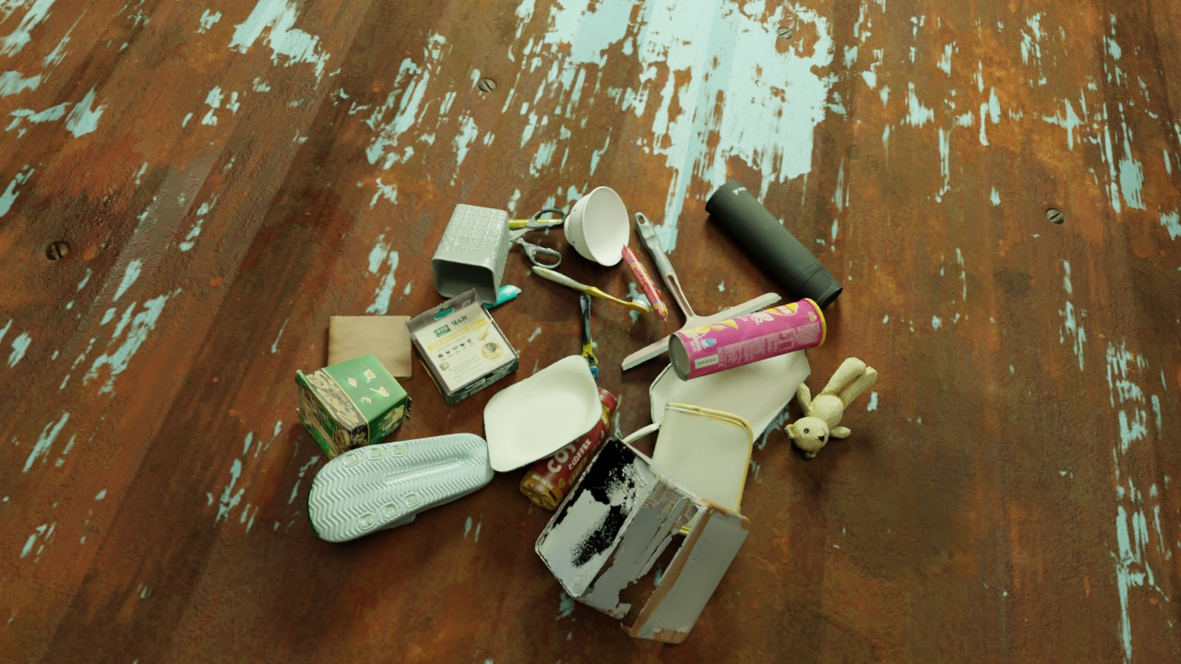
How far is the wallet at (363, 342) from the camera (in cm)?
118.2
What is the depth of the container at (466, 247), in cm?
122.4
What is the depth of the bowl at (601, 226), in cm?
128.3
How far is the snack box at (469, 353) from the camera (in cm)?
117.8
